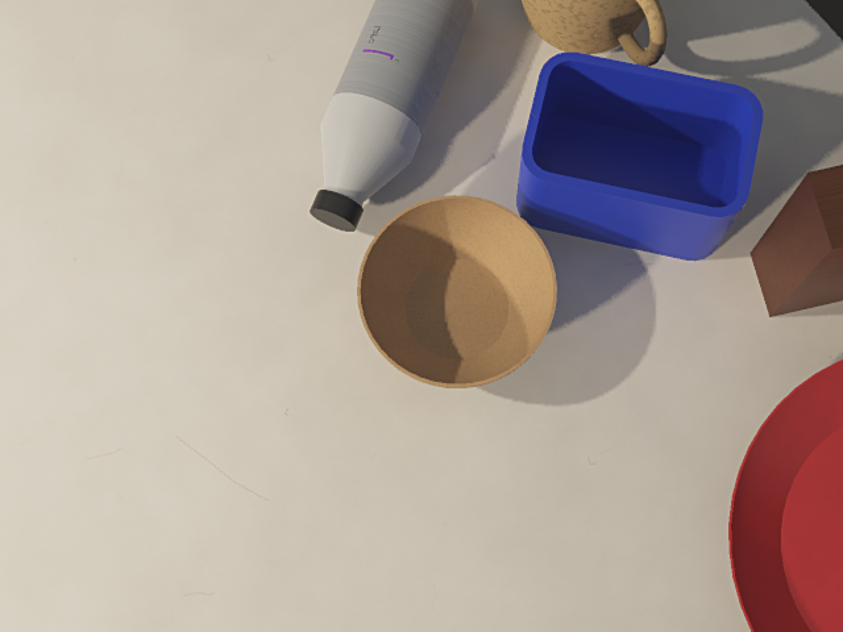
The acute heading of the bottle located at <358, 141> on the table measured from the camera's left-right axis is 69 deg.
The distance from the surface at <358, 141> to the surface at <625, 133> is 17.4 centimetres.
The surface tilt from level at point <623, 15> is 87 deg.
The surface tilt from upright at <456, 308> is 90 deg.
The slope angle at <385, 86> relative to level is 7 deg.
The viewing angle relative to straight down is 15 deg.
